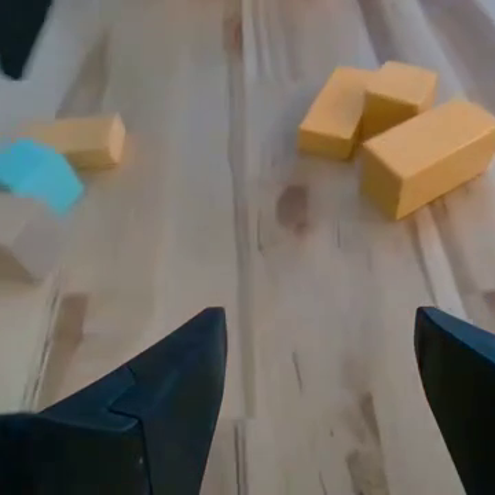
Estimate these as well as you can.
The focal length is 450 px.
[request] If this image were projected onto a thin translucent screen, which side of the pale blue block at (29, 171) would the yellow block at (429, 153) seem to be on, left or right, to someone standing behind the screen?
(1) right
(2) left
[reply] 2
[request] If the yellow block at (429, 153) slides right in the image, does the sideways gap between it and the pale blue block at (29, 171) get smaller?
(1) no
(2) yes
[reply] 1
